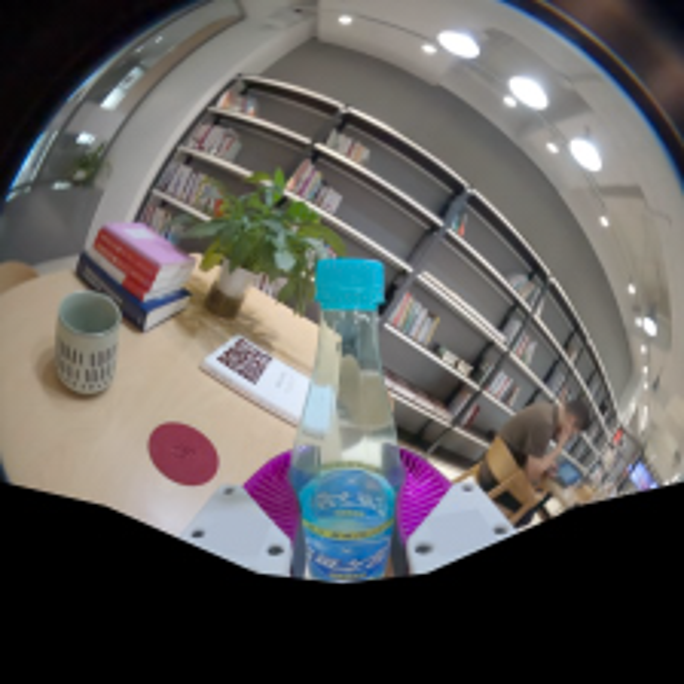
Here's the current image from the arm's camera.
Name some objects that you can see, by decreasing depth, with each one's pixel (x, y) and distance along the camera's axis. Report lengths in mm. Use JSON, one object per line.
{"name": "gray bookshelf", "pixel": [508, 334], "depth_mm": 2070}
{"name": "wooden chair", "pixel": [508, 474], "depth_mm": 1101}
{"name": "green potted plant", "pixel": [254, 233], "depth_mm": 466}
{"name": "book", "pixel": [261, 377], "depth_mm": 460}
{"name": "book", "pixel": [145, 316], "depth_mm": 343}
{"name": "book", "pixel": [138, 245], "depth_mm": 340}
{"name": "red round coaster", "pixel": [181, 453], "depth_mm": 238}

